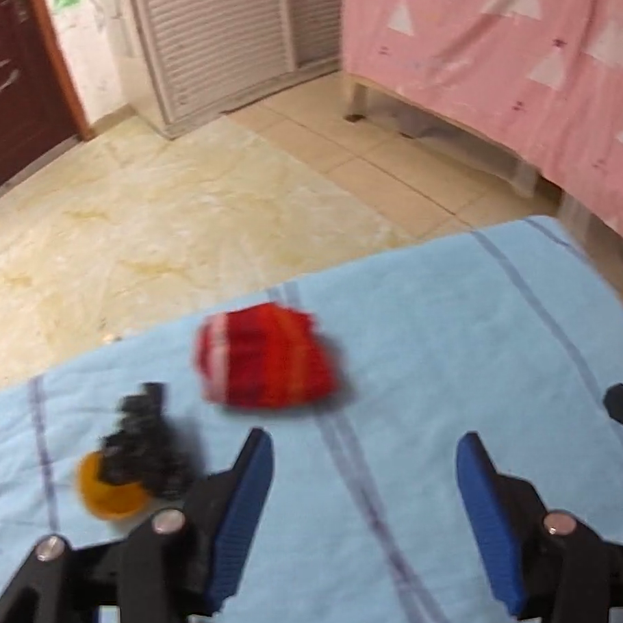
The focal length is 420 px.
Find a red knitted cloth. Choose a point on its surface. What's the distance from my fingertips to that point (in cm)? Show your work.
Where the fingertips would meet: pixel (363, 452), depth ≈ 13.1 cm
Red knitted cloth: pixel (260, 357), depth ≈ 24.2 cm
Forward = object depth - fingertip depth = 24.2 - 13.1 = 11.1 cm
Right of the fingertips ≈ -6.0 cm
Down from the fingertips ≈ -2.6 cm
Total distance = √(forward² + right² + down²) = √(11.1² + (-6.0)² + (-2.6)²) = 12.9 cm
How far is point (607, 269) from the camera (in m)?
1.277
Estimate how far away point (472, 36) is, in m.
1.094
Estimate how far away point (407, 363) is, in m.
0.264
